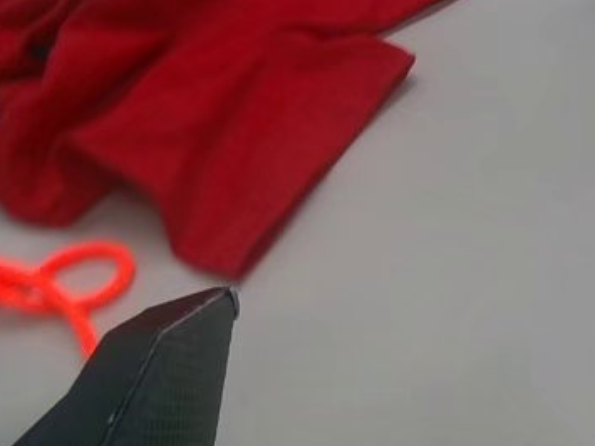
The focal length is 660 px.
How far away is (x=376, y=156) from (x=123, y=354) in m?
0.20

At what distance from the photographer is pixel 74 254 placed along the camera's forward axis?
24.6 centimetres

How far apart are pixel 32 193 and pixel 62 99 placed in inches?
1.87

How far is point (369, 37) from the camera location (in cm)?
30.7

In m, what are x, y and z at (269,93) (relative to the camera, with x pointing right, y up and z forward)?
(-0.012, 0.056, 0.293)

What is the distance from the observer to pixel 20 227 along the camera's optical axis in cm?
26.7

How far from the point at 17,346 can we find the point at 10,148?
9.7 cm

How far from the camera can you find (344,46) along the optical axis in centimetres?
30.6

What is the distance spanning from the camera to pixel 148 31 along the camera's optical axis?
0.33m

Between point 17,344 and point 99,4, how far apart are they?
168 millimetres

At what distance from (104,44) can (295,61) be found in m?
0.09

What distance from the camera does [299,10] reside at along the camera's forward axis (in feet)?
1.10

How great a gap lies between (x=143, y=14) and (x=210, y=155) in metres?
0.10

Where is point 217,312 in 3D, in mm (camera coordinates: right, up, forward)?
(-11, -12, 92)

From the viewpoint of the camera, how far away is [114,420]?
0.06m

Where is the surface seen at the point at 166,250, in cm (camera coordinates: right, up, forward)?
(-4.5, -1.0, 24.1)

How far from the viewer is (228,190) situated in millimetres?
253

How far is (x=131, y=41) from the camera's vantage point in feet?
1.05
